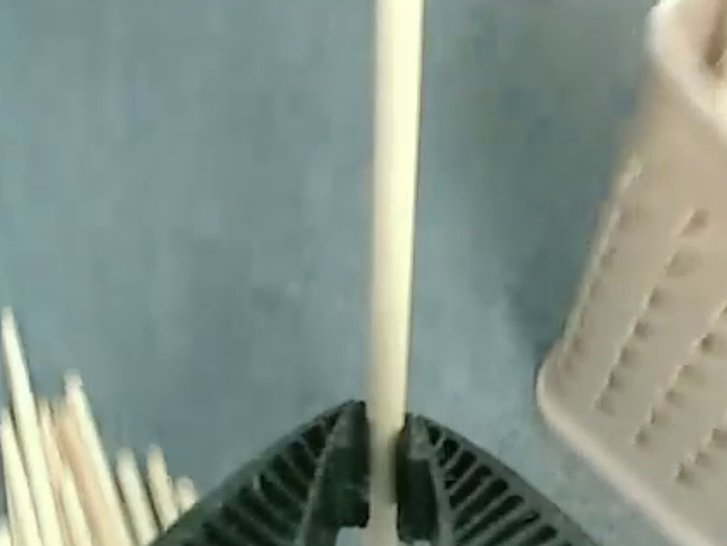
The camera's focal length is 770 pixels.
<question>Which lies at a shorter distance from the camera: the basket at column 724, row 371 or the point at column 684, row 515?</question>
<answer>That would be the basket at column 724, row 371.</answer>
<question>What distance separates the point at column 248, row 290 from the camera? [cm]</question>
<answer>Depth: 29.4 cm.</answer>
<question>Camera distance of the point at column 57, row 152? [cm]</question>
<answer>That's 33.1 cm.</answer>
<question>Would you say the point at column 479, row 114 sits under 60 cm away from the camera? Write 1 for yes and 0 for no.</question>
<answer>1</answer>
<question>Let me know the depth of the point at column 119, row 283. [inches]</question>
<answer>Somewhere near 11.7 in.</answer>
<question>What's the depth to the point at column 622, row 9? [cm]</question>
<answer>About 36.9 cm.</answer>
